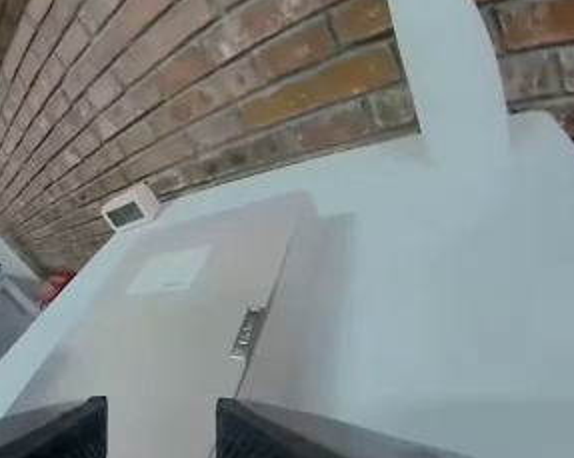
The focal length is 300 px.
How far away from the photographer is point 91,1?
1.297 ft

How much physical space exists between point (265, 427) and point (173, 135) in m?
0.572

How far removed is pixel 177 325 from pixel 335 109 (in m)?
0.370

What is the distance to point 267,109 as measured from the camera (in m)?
0.473

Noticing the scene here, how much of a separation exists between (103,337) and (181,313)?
9.2 centimetres

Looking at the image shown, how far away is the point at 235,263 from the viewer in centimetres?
24.3

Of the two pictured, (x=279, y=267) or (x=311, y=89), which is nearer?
(x=279, y=267)

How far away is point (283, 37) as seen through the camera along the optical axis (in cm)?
39.7

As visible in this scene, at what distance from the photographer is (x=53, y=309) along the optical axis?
471 mm

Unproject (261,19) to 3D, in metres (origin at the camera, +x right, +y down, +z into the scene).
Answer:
(-0.015, -0.285, 0.386)

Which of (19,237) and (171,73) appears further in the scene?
(19,237)

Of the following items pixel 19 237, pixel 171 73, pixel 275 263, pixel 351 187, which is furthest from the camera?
pixel 19 237

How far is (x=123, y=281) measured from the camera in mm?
300

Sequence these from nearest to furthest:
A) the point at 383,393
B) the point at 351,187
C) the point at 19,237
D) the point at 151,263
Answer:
1. the point at 383,393
2. the point at 151,263
3. the point at 351,187
4. the point at 19,237

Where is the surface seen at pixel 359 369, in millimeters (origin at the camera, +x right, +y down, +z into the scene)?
(54, 94, 209)

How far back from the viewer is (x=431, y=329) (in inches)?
8.42

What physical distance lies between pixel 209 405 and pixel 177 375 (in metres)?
0.036

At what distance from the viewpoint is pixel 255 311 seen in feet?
0.631

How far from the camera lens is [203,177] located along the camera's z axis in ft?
1.966

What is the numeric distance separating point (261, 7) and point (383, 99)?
0.653ft

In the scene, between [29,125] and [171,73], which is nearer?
[171,73]

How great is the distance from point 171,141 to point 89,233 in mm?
641

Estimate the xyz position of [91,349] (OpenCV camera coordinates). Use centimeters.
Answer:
(-17.2, 11.2, 22.3)
